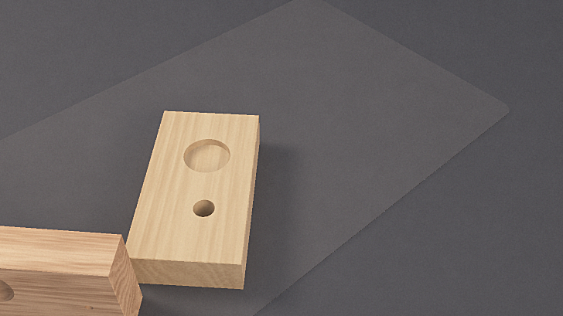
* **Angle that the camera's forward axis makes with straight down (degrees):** 44
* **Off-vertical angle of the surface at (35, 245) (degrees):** 90
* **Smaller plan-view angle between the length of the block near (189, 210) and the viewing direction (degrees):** 2
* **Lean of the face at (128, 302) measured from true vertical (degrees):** 0
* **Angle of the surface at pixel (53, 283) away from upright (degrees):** 0
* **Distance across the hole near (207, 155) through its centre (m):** 0.04
